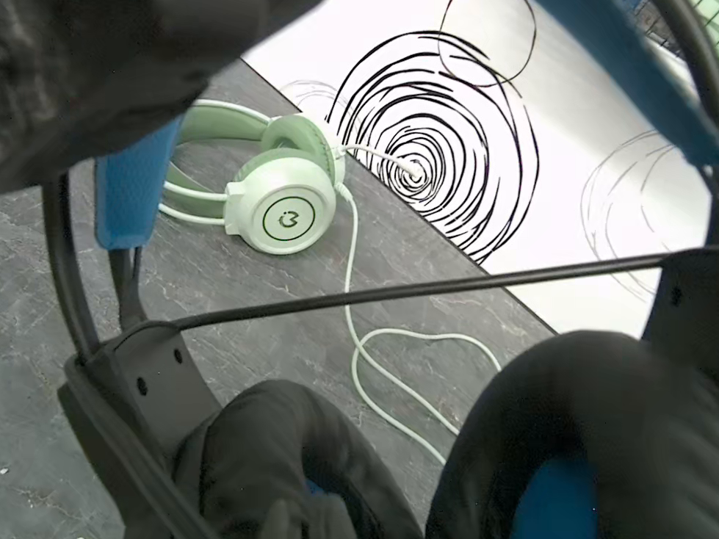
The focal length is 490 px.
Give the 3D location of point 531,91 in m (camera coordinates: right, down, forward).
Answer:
(0.201, -0.201, 0.608)

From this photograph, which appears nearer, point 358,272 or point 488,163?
point 358,272

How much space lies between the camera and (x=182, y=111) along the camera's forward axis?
59 millimetres

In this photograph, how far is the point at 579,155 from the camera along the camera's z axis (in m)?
0.605

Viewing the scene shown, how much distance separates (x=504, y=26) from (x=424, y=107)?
0.133m

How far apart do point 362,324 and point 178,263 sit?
0.186m

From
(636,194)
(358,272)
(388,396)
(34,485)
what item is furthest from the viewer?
(636,194)

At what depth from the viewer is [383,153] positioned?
2.392 ft

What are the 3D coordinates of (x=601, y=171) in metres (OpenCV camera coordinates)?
(0.274, -0.108, 0.600)

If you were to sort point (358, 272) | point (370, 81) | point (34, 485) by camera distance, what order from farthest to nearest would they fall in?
1. point (370, 81)
2. point (358, 272)
3. point (34, 485)

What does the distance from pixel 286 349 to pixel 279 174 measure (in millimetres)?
145

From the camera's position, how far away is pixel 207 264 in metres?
0.447

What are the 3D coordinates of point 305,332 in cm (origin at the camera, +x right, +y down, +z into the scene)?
(-5.2, 5.3, 45.2)

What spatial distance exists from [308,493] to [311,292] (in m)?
0.393

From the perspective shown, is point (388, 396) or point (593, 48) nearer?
point (593, 48)

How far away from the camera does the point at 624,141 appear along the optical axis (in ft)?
1.898

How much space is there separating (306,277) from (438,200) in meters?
0.285

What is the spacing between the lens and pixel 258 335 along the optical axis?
0.424 meters

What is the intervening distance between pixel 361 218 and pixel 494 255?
202 mm

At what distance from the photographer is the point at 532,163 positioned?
0.635m

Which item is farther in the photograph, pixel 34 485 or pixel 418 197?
pixel 418 197

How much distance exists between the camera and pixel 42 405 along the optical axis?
1.003 ft

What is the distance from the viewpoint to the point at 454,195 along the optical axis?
0.697m
